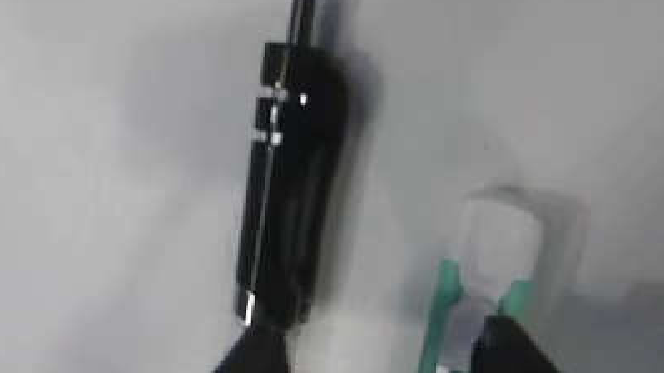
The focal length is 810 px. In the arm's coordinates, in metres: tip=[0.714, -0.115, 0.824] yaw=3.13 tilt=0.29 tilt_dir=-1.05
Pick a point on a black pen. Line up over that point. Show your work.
Black pen: pixel (287, 205)
Where the gripper would land: (392, 288)
Gap right in the image ≈ -0.017 m
Gap up in the image ≈ 0.017 m
Image right, in the arm's axes = (cos(yaw), sin(yaw)) = (cos(3.13), sin(3.13)) = (-1.000, 0.012)
Image up, in the arm's axes = (-sin(yaw), cos(yaw)) = (-0.012, -1.000)
Move = gap right * image right + gap up * image up = -0.017 * (-1.000, 0.012) + 0.017 * (-0.012, -1.000) = (0.017, -0.017) m
New position = tip + move = (0.714, -0.115) + (0.017, -0.017) = (0.731, -0.132) m
Length of the move = sqrt(0.017^2 + (-0.017)^2) = 0.024 m
Lined up to begin with (within 0.02 m)? 0.024 >= 0.02, so no
